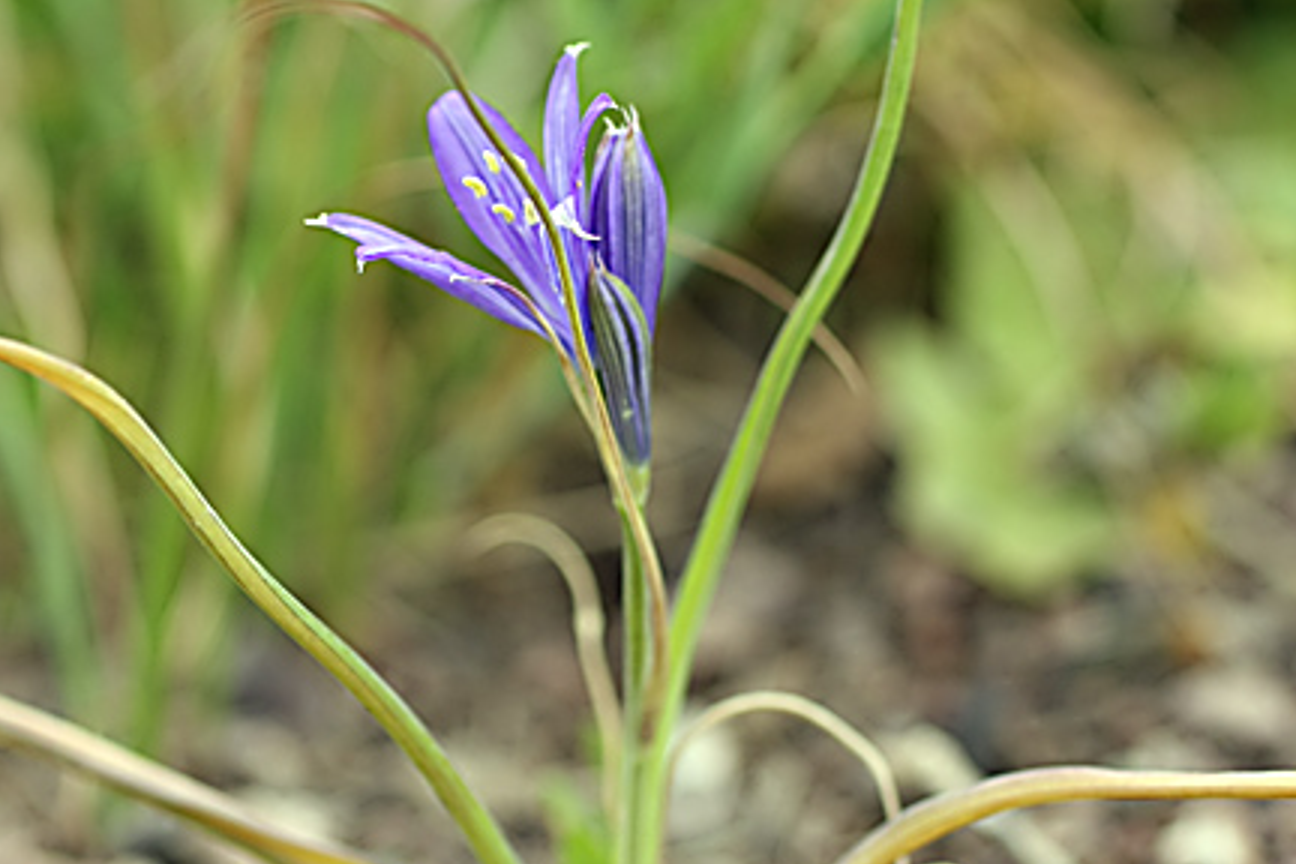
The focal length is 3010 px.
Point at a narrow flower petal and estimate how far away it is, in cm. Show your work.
Location: (505, 205)
Edges: (439, 97), (571, 349)
Span in pixels = sqrt((571 - 439)^2 + (349 - 97)^2) = 284 px
Actual span: about 2.4 cm
Distance from the camera = focal length * actual span / span in pixels = 3010 * 2.4 / 284 = 25.4 cm
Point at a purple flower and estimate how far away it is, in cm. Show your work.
Location: (523, 241)
Edges: (445, 97), (649, 460)
Span in pixels = sqrt((649 - 445)^2 + (460 - 97)^2) = 416 px
Actual span: about 3.5 cm
Distance from the camera = focal length * actual span / span in pixels = 3010 * 3.5 / 416 = 25.3 cm
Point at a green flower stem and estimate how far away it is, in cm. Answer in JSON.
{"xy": [634, 808], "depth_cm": 27.4}
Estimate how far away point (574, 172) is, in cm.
25.1
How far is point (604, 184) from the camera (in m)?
0.25
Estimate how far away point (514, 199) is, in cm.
25.5
